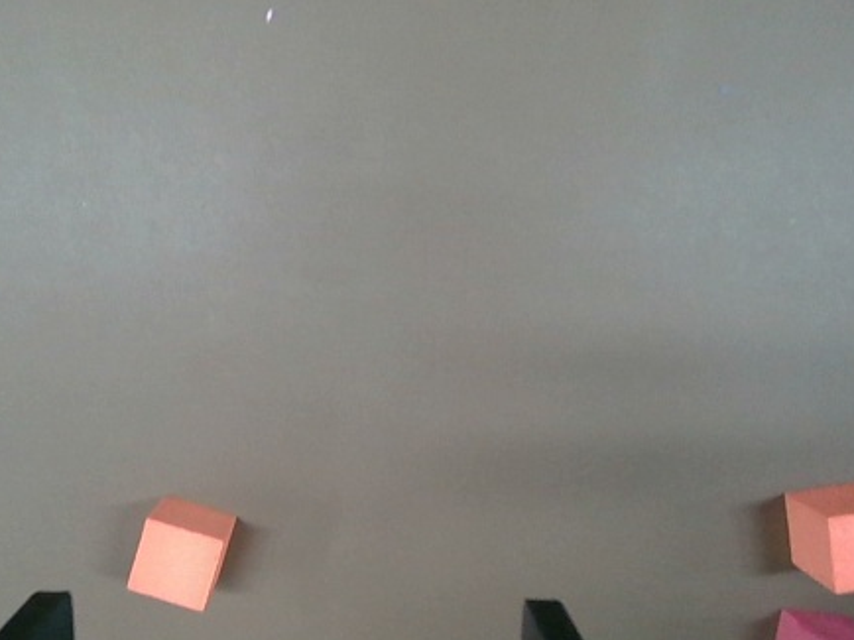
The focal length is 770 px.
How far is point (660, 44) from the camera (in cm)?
58.6
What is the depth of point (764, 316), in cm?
61.0
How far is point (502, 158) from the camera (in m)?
0.599
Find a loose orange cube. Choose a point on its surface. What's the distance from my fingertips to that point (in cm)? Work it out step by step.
Where the fingertips would meet: pixel (298, 639), depth ≈ 16.4 cm
Loose orange cube: pixel (182, 552), depth ≈ 58.2 cm
Ahead = object depth - fingertip depth = 58.2 - 16.4 = 41.8 cm
Right of the fingertips ≈ -11.5 cm
Down from the fingertips ≈ 9.1 cm
Distance = sqrt(ahead^2 + right^2 + down^2) = sqrt(41.8^2 + (-11.5)^2 + 9.1^2) = 44.3 cm
